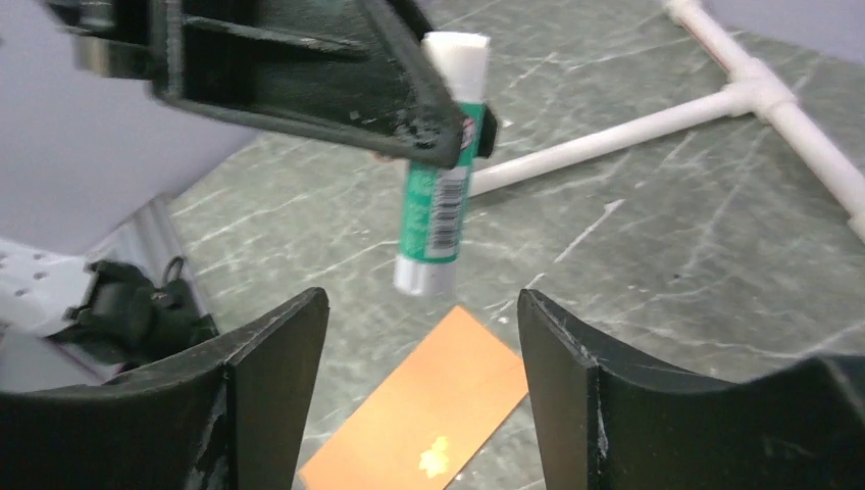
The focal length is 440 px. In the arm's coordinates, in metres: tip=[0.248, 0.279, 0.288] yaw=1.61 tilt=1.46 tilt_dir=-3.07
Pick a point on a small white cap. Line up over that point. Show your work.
Small white cap: at (421, 280)
Spot straight below the gripper: (423, 298)
Error right in the image ≈ 0.006 m
Error up in the image ≈ -0.003 m
Image right, in the arm's axes = (cos(yaw), sin(yaw)) = (cos(1.61), sin(1.61)) = (-0.039, 0.999)
Image up, in the arm's axes = (-sin(yaw), cos(yaw)) = (-0.999, -0.039)
Move = error right × image right + error up × image up = 0.006 × (-0.039, 0.999) + (-0.003) × (-0.999, -0.039) = (0.003, 0.006) m
Target = tip + move = (0.248, 0.279) + (0.003, 0.006) = (0.251, 0.285) m
Distance to move = √(0.003² + 0.006²) = 0.007 m
Lined up already (within 0.02 m)? 0.007 < 0.02, so yes
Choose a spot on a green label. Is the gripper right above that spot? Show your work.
Green label: at (437, 188)
Spot straight below the gripper: (423, 298)
Error right in the image ≈ 0.018 m
Error up in the image ≈ 0.013 m
Image right, in the arm's axes = (cos(yaw), sin(yaw)) = (cos(1.61), sin(1.61)) = (-0.039, 0.999)
Image up, in the arm's axes = (-sin(yaw), cos(yaw)) = (-0.999, -0.039)
Move = error right × image right + error up × image up = 0.018 × (-0.039, 0.999) + 0.013 × (-0.999, -0.039) = (-0.014, 0.017) m
Target = tip + move = (0.248, 0.279) + (-0.014, 0.017) = (0.234, 0.296) m
Distance to move = √((-0.014)² + 0.017²) = 0.022 m
Lined up (within 0.02 m)? 0.022 ≥ 0.02, so no
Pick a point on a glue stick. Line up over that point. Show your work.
Glue stick: at (458, 51)
Spot straight below the gripper: (423, 298)
Error right in the image ≈ 0.031 m
Error up in the image ≈ 0.036 m
Image right, in the arm's axes = (cos(yaw), sin(yaw)) = (cos(1.61), sin(1.61)) = (-0.039, 0.999)
Image up, in the arm's axes = (-sin(yaw), cos(yaw)) = (-0.999, -0.039)
Move = error right × image right + error up × image up = 0.031 × (-0.039, 0.999) + 0.036 × (-0.999, -0.039) = (-0.037, 0.030) m
Target = tip + move = (0.248, 0.279) + (-0.037, 0.030) = (0.211, 0.309) m
Distance to move = √((-0.037)² + 0.030²) = 0.048 m
Lined up already (within 0.02 m)? 0.048 ≥ 0.02, so no
